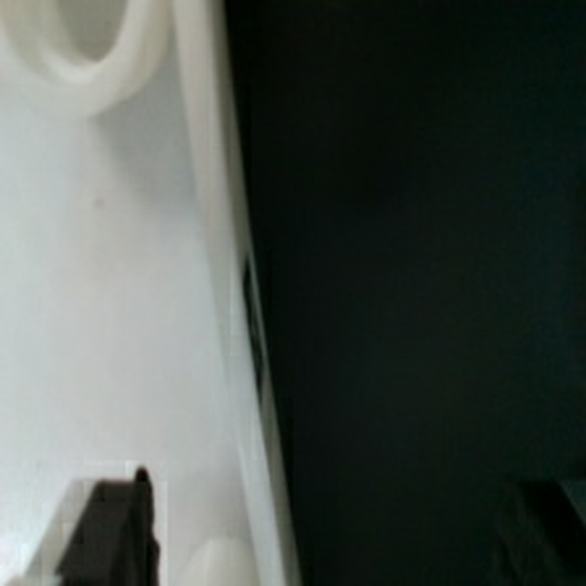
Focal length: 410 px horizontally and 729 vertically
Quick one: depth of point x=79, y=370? About 11.8 cm.
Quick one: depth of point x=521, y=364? About 13.2 cm.
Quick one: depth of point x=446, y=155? About 11.6 cm.
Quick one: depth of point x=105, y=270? About 11.4 cm.
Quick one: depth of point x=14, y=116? About 10.4 cm.
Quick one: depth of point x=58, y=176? About 10.8 cm.
